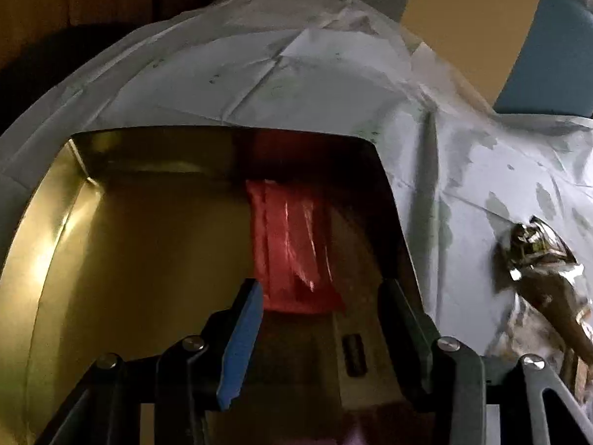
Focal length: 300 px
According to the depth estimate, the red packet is 8.4 in from the camera.
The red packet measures 2.1 in across.
